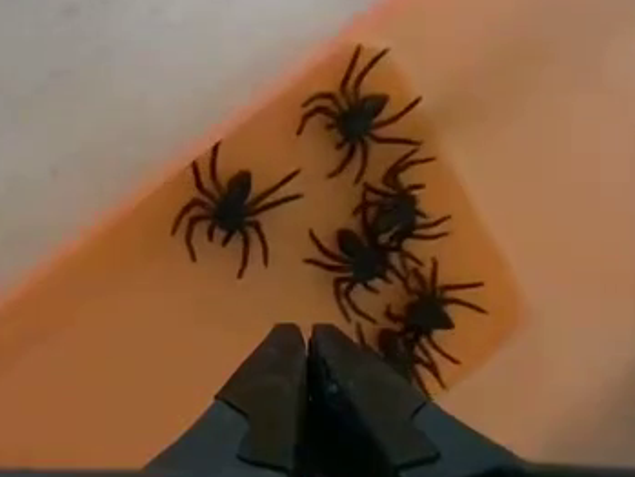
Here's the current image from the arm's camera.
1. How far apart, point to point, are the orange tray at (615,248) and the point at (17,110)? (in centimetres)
About 18.6 cm apart.
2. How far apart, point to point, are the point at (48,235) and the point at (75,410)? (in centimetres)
About 4.6 cm apart.
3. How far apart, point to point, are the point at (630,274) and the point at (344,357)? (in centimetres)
About 15.6 cm apart.
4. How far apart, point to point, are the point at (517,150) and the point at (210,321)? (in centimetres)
About 10.4 cm apart.
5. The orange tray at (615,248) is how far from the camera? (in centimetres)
The depth is 20.4 cm.
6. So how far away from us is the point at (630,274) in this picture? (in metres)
Depth: 0.209 m.
